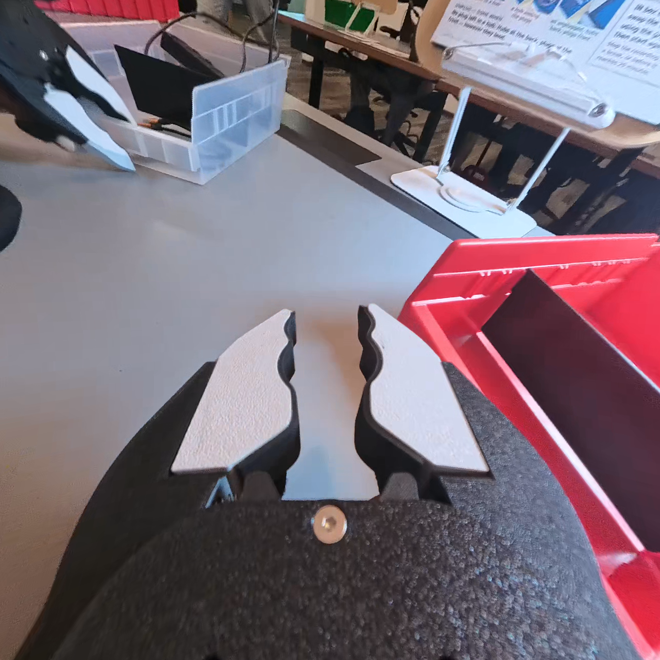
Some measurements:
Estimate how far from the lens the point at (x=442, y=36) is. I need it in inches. about 14.3 in
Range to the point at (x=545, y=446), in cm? about 21.7 cm
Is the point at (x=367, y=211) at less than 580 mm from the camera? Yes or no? yes
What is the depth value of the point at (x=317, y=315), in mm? about 260 mm
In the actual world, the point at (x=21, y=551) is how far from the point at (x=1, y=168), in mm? about 394 mm
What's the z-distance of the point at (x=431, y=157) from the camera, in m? about 2.772 m
